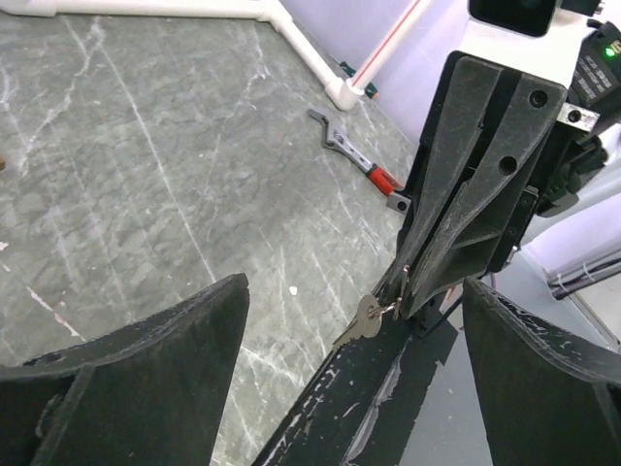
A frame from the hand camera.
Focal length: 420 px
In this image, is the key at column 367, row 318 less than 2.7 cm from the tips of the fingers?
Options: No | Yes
No
